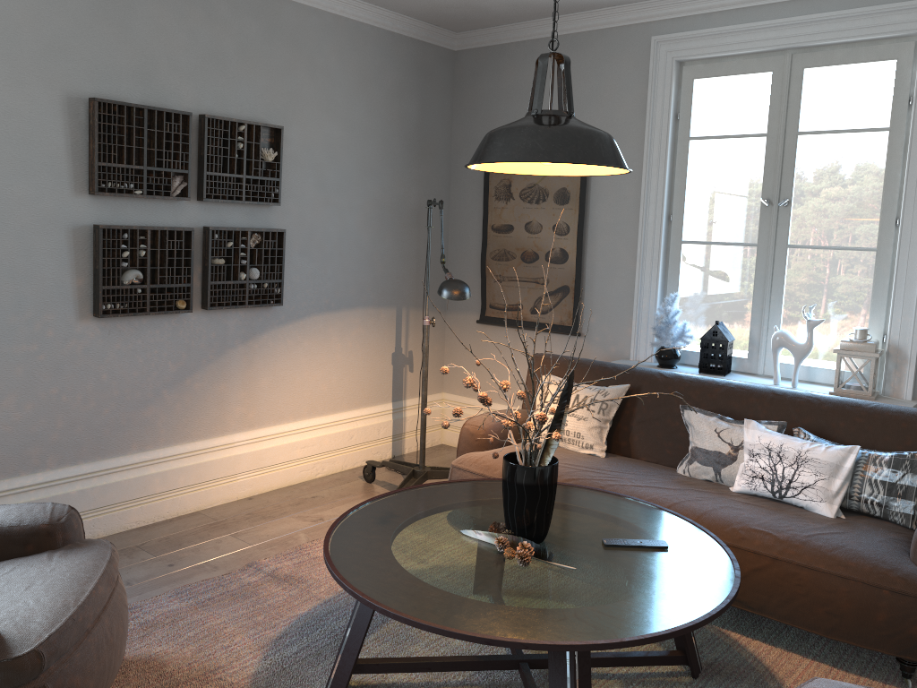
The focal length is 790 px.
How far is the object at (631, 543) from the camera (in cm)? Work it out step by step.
Opposite edges: (602, 541), (668, 545)
Physical size ≈ 21.2 cm
Size in the image = √((668 - 602)² + (545 - 541)²) = 66 px
Depth = focal length × physical size / size in the image = 790 × 21.2 / 66 = 253.8 cm
